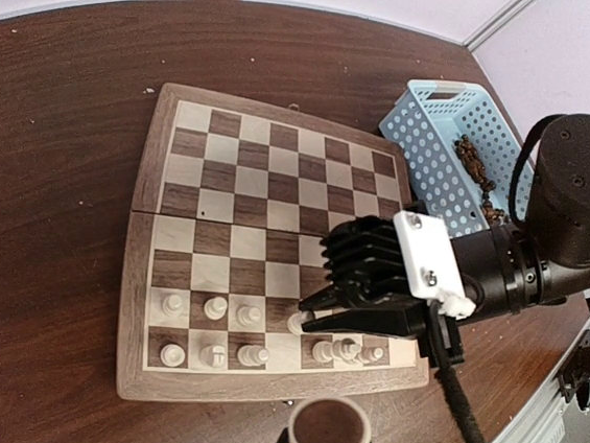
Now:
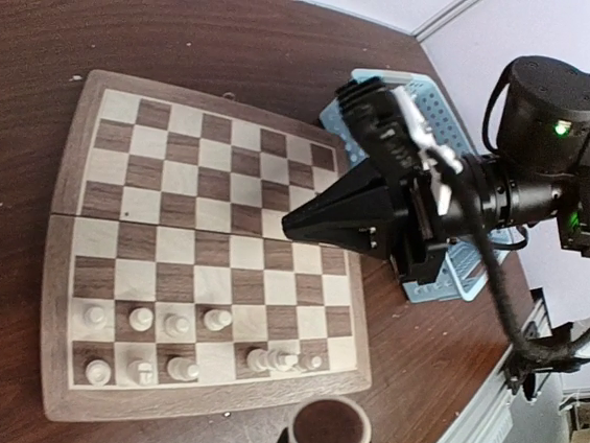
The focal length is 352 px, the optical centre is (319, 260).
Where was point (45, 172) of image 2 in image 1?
[123, 175]
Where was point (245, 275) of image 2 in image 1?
[313, 272]
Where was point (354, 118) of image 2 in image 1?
moved
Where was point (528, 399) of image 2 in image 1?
[582, 408]
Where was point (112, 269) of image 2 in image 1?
[189, 262]
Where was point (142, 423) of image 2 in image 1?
[209, 408]
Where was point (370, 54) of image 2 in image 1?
[423, 65]
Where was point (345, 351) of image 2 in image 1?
[404, 347]
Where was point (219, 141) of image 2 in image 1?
[287, 149]
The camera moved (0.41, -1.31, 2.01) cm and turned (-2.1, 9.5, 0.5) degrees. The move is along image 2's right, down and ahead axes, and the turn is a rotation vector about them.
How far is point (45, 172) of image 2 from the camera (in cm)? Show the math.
In image 1: (123, 175)
Lens distortion: too large to triangulate
Depth ≈ 22.1 cm
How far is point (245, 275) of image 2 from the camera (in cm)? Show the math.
In image 1: (313, 272)
Lens distortion: small
With the camera's turn undone = (313, 272) rotated by (2.1, -9.5, -0.5) degrees = (254, 259)
Shift in y = 259 - 275 = -16 px
Pixels from centre = 259 - 260 = -1 px
Depth = (focal length * move down - pixels from centre * move ahead) / shift = (352 * (-1.31) - (-1) * 2.01) / (-16) = (-461.12 - (-2.01)) / (-16) = -459.11 / (-16) = 28.7 cm
